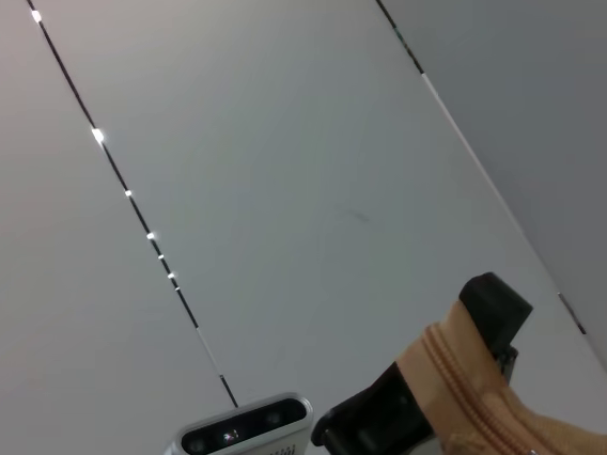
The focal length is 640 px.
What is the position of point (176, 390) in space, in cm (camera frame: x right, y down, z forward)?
(-14.0, 18.1, 72.4)

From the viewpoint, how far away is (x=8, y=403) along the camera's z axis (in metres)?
0.706

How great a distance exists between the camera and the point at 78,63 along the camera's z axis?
0.787 meters

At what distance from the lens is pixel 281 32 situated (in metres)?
0.816

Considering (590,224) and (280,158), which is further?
(280,158)

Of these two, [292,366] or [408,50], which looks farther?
[408,50]

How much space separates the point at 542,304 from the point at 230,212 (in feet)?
1.275

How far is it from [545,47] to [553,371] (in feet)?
1.227

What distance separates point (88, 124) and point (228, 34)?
8.03 inches

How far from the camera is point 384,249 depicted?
0.776 m

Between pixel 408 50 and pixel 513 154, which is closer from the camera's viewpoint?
pixel 513 154

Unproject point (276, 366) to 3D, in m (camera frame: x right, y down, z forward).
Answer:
(-0.031, 0.159, 0.739)

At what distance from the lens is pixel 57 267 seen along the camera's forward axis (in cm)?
73.9

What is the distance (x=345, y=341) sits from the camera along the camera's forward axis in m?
0.751

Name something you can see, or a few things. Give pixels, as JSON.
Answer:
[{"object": "tan zipper", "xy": [481, 408]}]

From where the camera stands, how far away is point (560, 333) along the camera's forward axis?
77.3cm

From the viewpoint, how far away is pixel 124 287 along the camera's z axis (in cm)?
74.1

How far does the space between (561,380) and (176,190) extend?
503 millimetres
